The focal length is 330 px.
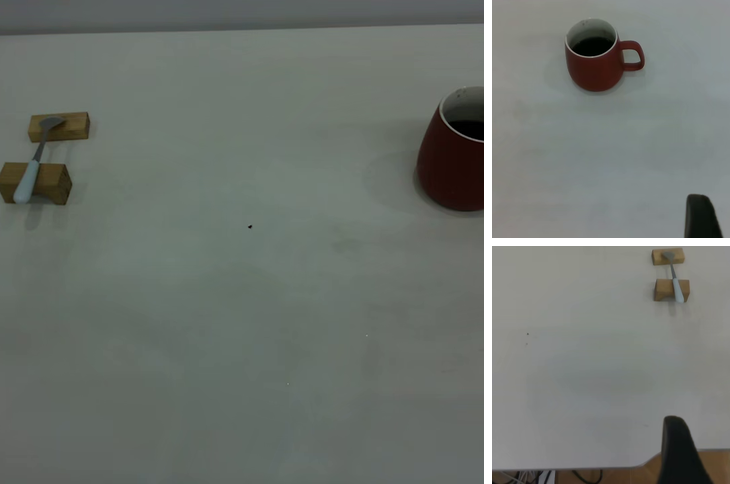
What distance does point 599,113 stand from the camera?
1.807 feet

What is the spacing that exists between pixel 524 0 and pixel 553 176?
0.38 meters

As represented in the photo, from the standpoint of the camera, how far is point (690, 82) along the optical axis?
578 mm

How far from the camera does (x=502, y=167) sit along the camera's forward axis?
0.51m

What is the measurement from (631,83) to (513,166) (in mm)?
234

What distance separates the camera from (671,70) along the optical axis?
23.29 inches

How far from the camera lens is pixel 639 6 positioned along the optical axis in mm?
676

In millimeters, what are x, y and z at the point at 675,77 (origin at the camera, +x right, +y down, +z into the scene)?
(113, -73, 584)

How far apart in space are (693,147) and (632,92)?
0.14m

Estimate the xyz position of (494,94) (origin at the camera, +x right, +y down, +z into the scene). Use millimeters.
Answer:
(-194, -41, 577)

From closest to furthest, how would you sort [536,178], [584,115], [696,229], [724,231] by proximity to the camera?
[696,229] < [724,231] < [536,178] < [584,115]

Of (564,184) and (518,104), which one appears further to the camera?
(518,104)

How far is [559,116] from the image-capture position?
0.55 meters

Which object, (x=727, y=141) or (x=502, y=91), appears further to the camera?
(x=502, y=91)

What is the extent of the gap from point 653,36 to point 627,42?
11.0 cm

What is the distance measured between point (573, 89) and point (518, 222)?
230 mm

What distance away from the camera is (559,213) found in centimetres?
47.1

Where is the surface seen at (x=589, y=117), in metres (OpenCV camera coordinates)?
(-0.035, -0.002, 0.548)

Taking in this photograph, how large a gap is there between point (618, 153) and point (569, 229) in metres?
0.13

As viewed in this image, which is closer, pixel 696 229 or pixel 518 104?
pixel 696 229

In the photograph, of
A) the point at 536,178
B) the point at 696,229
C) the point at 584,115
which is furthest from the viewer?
the point at 584,115

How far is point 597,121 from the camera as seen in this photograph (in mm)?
544

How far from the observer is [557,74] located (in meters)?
0.59
